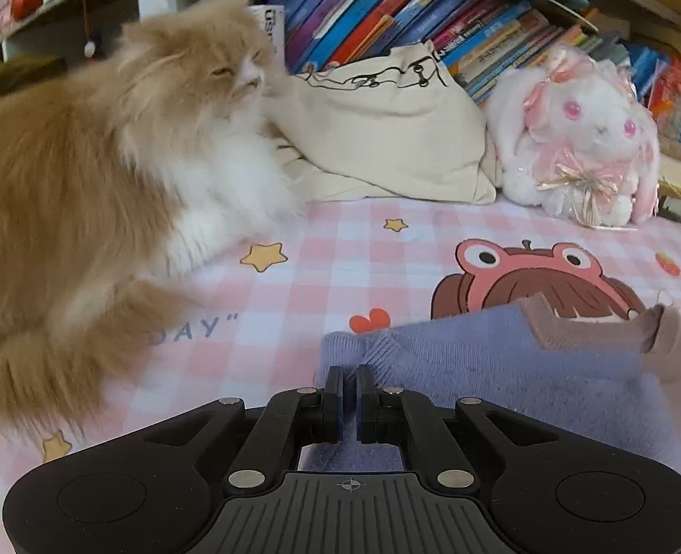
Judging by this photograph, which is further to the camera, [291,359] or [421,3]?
[421,3]

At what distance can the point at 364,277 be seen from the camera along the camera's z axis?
0.820 feet

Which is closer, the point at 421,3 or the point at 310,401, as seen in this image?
the point at 310,401

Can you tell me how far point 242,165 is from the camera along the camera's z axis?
0.26m

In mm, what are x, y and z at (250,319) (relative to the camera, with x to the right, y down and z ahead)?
(-57, 27, 219)

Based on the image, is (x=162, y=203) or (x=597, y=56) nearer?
(x=162, y=203)

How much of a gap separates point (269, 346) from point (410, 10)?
39.5 cm

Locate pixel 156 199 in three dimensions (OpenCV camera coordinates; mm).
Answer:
(-126, -54, 217)

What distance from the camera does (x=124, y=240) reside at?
0.663 feet

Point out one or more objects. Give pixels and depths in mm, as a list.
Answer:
- cream tote bag (385, 127): 329 mm
- fluffy orange-and-white cat (103, 189): 189 mm

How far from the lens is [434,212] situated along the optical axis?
316mm

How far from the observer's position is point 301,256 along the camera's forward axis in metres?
0.27

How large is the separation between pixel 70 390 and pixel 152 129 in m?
0.17

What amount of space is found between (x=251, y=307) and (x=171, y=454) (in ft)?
0.55

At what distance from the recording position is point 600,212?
29.1 cm

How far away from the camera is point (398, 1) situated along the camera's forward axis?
0.32 metres

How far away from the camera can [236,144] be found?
0.25 m

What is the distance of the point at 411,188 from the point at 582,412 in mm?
245
